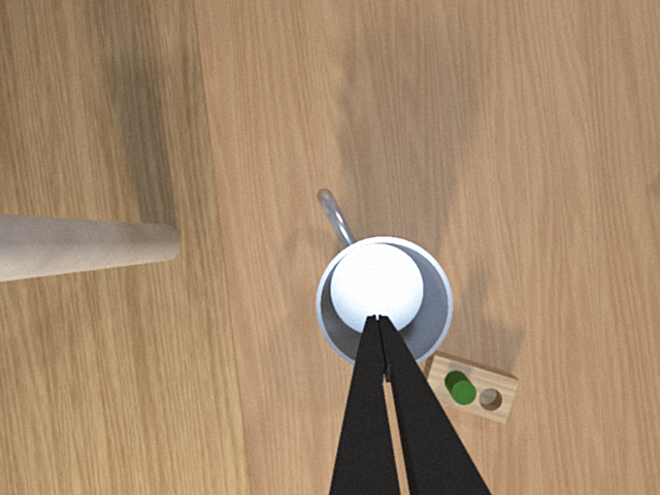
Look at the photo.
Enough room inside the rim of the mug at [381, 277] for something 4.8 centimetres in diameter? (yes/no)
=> yes
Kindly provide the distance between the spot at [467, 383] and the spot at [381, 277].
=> about 9.0 centimetres
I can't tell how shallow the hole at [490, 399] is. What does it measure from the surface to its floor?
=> about 1.1 centimetres
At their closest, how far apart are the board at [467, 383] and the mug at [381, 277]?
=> about 2.2 centimetres
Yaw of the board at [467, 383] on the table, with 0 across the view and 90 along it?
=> about 16°
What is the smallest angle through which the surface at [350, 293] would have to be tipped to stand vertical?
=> about 90°
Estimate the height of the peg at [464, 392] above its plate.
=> about 1.9 centimetres
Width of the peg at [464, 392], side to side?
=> about 1.6 centimetres
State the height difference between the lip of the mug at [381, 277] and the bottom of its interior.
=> about 6.2 centimetres
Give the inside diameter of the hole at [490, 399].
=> about 1.6 centimetres
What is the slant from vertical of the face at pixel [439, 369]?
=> about 90°
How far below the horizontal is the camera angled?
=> about 86°
